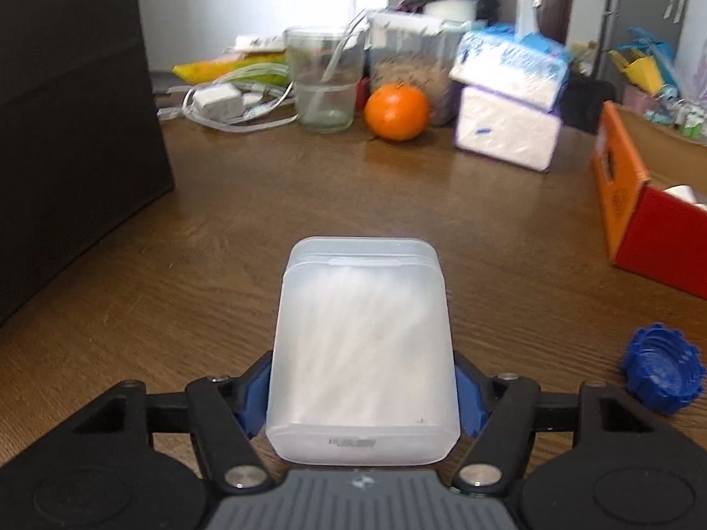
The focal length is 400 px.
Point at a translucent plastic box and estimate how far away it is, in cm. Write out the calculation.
Pixel: (364, 354)
Endpoints: (272, 349), (453, 354)
Span in pixels = √((453 − 272)² + (354 − 349)²) = 181 px
True span ≈ 5.7 cm
Depth = focal length × true span / span in pixels = 400 × 5.7 / 181 = 12.6 cm
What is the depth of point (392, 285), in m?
0.137
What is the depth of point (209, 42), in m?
2.940
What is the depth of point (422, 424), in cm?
10.8
